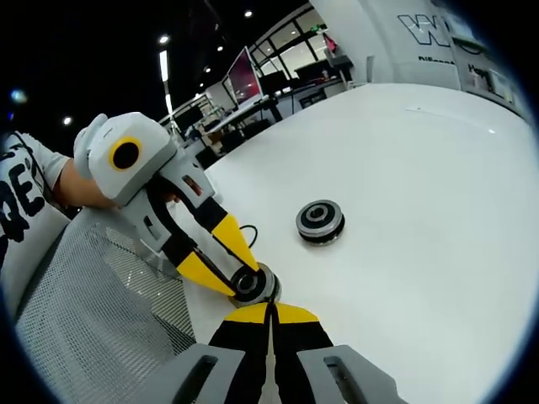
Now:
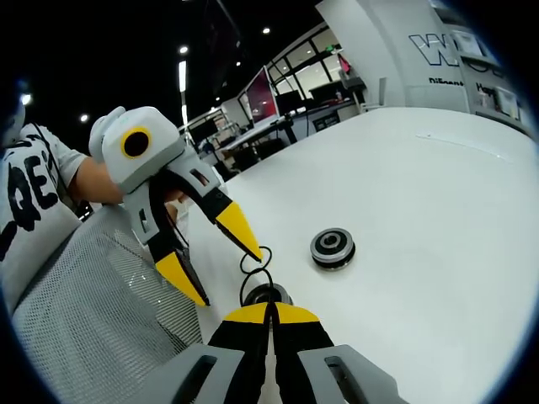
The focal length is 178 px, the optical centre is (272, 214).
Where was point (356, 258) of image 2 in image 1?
[346, 232]
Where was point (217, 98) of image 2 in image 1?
[201, 85]
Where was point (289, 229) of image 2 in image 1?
[274, 205]
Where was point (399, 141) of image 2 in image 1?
[387, 114]
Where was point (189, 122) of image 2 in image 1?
[174, 111]
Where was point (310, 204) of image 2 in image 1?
[296, 179]
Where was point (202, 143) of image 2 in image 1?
[188, 130]
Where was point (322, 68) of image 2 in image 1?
[308, 48]
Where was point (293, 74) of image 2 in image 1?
[278, 55]
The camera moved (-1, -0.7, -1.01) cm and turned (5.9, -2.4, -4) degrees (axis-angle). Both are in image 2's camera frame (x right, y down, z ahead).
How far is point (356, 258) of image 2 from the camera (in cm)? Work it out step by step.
Same point in image 1: (346, 232)
Lens distortion: too large to triangulate
Depth ≈ 15.3 cm
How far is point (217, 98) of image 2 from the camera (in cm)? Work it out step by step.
Same point in image 1: (201, 85)
Lens distortion: too large to triangulate
Depth ≈ 439.1 cm
